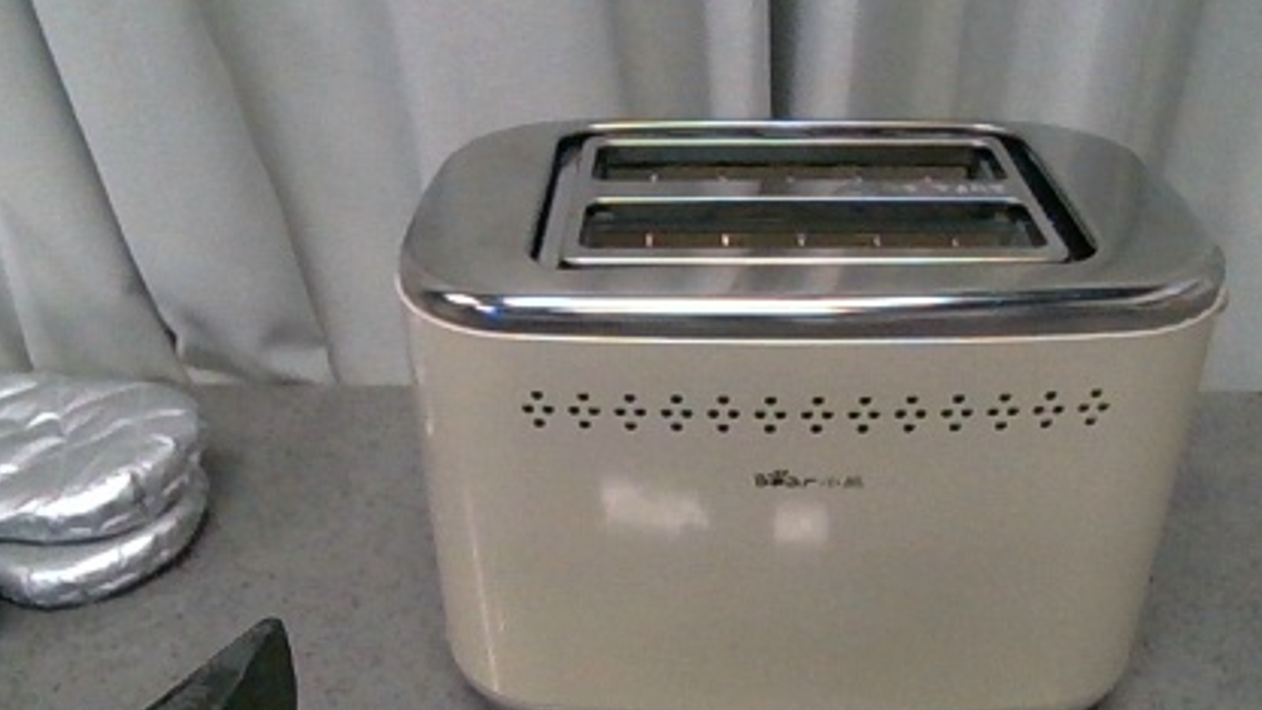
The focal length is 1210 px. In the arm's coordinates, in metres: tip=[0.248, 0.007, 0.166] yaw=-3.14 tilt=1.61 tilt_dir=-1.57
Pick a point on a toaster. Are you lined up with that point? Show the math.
Toaster: at (805, 414)
Going straight down, the gripper lands: below the image
Offset right in the image ≈ 0.026 m
Offset up in the image ≈ 0.229 m
Image right, in the arm's axes = (cos(yaw), sin(yaw)) = (cos(-3.14), sin(-3.14)) = (-1.000, -0.002)
Image up, in the arm's axes = (-sin(yaw), cos(yaw)) = (0.002, -1.000)
Move = offset right × image right + offset up × image up = 0.026 × (-1.000, -0.002) + 0.229 × (0.002, -1.000) = (-0.026, -0.229) m
Target = tip + move = (0.248, 0.007) + (-0.026, -0.229) = (0.222, -0.222) m
Distance to move = √((-0.026)² + (-0.229)²) = 0.230 m
Lined up (within 0.02 m)? 0.230 ≥ 0.02, so no
